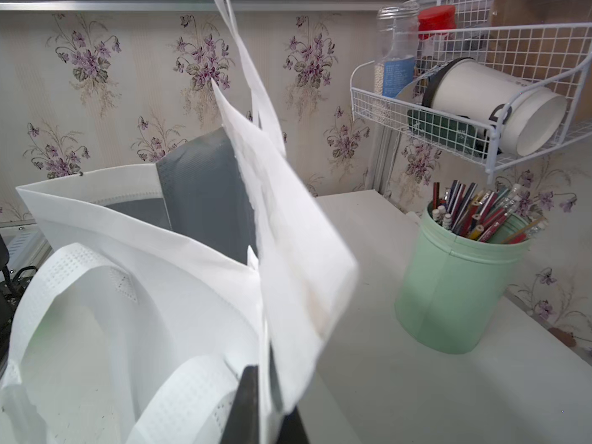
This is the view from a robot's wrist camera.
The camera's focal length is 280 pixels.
| the spot at (107, 145) z distance from camera | 22.0 inches |
| camera range to the spot at (579, 414) | 13.5 inches |
| depth reading for the spot at (516, 135) | 12.8 inches |
| the spot at (188, 65) z distance from camera | 21.5 inches |
